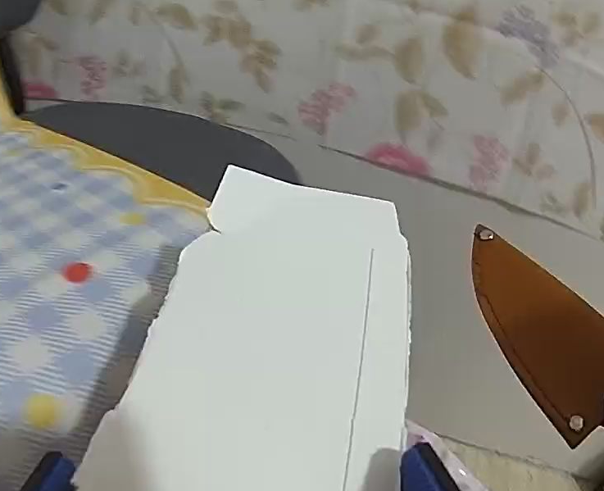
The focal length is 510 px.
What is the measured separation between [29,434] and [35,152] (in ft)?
0.853

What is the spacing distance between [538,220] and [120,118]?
46.3 centimetres

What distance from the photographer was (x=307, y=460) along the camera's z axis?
113 millimetres

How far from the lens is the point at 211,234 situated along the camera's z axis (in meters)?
0.186

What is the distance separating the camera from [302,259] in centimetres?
17.5

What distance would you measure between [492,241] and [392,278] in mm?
99

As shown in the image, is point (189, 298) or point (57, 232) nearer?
point (189, 298)

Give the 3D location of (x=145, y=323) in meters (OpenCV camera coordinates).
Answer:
(-0.072, 0.035, 0.223)

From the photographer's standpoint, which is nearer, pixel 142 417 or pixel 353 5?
pixel 142 417

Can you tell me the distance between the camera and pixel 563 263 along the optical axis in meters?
0.569

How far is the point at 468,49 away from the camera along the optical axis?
488mm

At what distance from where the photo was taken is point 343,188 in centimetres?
60.4

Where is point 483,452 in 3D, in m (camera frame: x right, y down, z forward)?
(0.310, 0.327, 0.746)

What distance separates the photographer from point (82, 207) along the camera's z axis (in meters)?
0.284

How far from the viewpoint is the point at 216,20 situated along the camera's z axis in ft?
1.765

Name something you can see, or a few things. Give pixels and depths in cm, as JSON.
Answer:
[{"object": "floral wall covering", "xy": [524, 21], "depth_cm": 45.6}]

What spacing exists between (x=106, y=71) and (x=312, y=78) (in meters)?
0.271

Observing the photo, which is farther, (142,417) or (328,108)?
(328,108)
